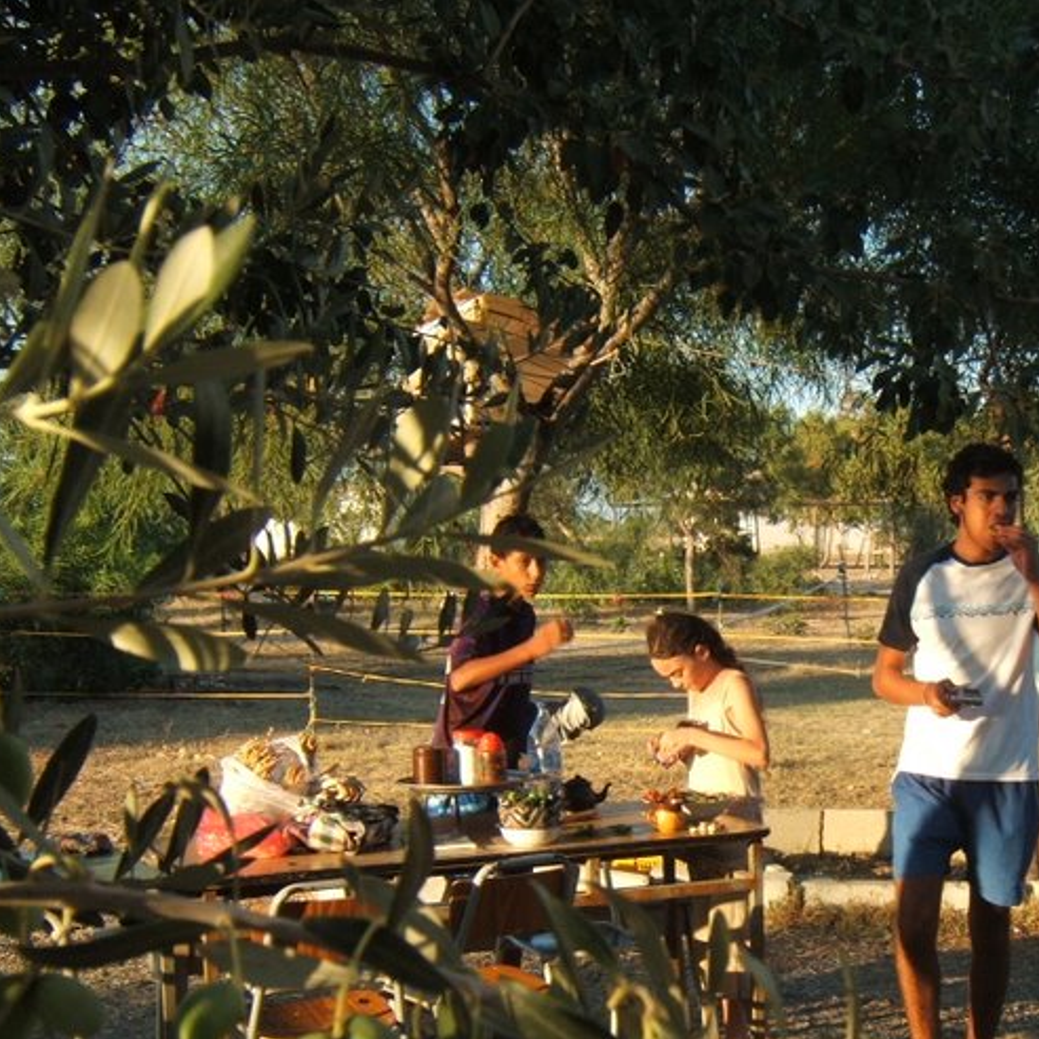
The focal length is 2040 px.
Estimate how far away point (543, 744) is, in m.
6.359
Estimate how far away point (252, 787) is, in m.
5.480
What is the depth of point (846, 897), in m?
8.719
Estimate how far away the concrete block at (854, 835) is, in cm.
1010.9
